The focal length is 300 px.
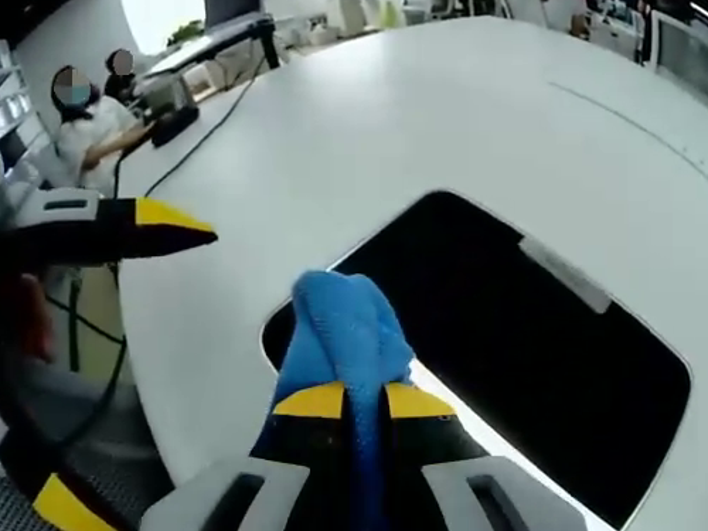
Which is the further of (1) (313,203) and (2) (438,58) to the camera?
(2) (438,58)

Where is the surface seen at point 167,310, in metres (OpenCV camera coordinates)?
(-0.137, 0.035, 0.188)

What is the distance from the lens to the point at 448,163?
0.22m

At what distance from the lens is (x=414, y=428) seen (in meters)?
0.08

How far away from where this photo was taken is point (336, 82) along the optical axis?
0.38 m

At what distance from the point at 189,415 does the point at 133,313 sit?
0.11 metres

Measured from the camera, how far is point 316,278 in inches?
5.11

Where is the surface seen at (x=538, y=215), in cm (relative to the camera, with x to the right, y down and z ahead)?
(12.9, -3.3, 17.9)

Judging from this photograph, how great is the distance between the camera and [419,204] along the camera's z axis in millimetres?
199

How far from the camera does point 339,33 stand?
135.29 inches

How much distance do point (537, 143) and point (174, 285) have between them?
33.7 centimetres

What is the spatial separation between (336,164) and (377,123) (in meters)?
0.08

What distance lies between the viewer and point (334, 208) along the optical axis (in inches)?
8.47

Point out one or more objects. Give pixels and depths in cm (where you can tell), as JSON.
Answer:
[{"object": "black cable", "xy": [194, 149]}, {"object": "cloth", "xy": [340, 316], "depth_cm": 11.9}, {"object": "mirror", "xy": [531, 330]}]

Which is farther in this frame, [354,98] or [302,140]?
[354,98]

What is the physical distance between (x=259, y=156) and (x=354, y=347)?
24.3 cm

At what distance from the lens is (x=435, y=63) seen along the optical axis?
377mm
